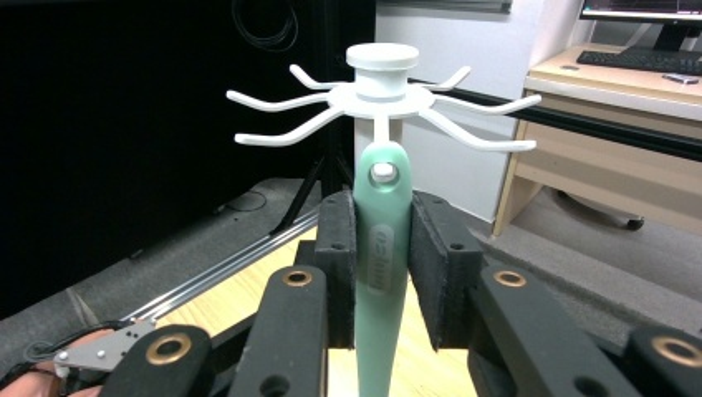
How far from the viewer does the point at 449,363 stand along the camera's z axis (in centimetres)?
48.8

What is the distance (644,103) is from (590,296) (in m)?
0.728

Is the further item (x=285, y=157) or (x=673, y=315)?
(x=285, y=157)

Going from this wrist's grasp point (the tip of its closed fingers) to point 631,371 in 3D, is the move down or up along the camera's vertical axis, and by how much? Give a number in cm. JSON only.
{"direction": "down", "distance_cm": 1.9}

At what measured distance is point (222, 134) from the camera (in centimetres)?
159.3

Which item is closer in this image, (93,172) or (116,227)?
(93,172)

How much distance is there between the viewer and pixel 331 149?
1.654 metres

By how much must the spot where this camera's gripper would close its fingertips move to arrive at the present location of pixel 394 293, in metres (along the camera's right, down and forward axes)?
(0.007, 0.025, 0.014)

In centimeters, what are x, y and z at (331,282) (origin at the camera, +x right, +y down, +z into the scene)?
(-0.4, 1.8, 7.7)

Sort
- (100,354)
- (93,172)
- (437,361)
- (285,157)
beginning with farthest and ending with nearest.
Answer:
(285,157) > (93,172) > (437,361) > (100,354)

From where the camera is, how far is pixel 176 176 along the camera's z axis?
59.12 inches

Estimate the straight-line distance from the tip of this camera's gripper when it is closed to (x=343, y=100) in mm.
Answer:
48

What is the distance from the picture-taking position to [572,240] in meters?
1.624

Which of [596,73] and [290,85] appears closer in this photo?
[596,73]

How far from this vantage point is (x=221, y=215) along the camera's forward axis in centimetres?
186.9

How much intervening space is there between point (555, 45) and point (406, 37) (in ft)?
1.907

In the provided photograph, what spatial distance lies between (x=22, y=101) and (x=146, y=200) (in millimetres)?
519

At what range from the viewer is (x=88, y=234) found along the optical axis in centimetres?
131.9

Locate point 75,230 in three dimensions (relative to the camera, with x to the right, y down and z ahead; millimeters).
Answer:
(-986, 113, 1282)

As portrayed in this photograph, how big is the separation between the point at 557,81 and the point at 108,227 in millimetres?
1705

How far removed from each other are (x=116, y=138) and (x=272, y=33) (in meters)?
0.755

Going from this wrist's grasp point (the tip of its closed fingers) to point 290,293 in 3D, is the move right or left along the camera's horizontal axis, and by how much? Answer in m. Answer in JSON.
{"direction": "left", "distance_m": 0.020}

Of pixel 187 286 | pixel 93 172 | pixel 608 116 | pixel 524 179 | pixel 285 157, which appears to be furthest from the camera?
pixel 285 157

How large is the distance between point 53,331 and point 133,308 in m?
0.256

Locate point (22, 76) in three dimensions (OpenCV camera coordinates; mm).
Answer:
(-926, -348, 1012)

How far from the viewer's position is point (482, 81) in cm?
138.5

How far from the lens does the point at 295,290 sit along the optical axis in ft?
0.217
